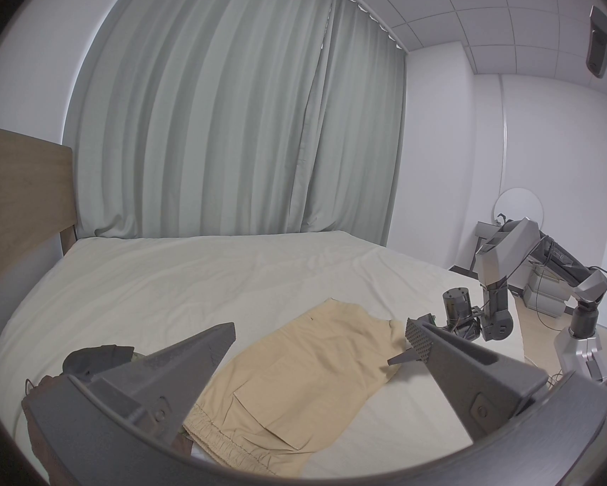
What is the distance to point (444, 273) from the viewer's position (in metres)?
0.904

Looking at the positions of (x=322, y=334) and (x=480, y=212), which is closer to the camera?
(x=322, y=334)

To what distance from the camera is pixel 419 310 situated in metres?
0.532

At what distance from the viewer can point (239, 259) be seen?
0.806 m

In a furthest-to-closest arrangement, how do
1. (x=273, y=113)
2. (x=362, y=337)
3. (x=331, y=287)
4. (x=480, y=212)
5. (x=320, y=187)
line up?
(x=480, y=212) > (x=320, y=187) > (x=273, y=113) > (x=331, y=287) > (x=362, y=337)

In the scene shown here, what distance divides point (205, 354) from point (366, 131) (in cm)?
194.2

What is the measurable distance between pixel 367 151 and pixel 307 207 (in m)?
0.882

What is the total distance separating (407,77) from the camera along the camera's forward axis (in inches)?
62.36

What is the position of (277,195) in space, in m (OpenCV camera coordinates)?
(-0.195, -0.351, 1.319)

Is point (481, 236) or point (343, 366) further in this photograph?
point (481, 236)

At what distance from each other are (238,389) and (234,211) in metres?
1.082

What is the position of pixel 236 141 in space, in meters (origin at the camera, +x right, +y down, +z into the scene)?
(-0.418, -0.612, 0.992)

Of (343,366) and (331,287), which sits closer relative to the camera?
(343,366)

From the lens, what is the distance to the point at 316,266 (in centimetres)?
84.7

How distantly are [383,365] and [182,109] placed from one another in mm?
1353

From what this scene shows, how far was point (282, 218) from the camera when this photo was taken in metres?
1.396

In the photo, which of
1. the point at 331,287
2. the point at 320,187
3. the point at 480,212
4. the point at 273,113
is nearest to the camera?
the point at 331,287

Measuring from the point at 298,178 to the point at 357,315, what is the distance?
108.6 cm

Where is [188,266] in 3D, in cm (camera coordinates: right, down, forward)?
(-44.4, 9.5, 64.6)

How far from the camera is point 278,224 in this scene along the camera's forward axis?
1407mm

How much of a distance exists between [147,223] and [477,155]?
3.278m

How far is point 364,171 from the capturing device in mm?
1719

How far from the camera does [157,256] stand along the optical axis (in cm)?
66.9
